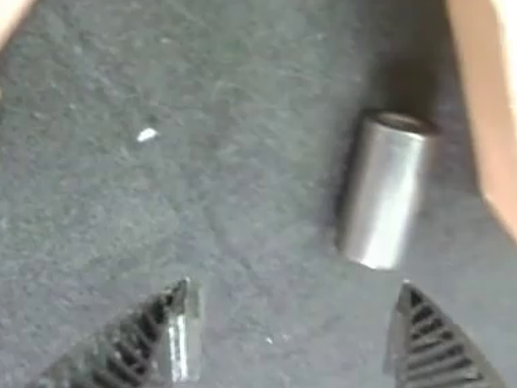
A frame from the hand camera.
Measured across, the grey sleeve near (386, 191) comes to 2.0 cm.
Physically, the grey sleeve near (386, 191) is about 4.1 cm in length.
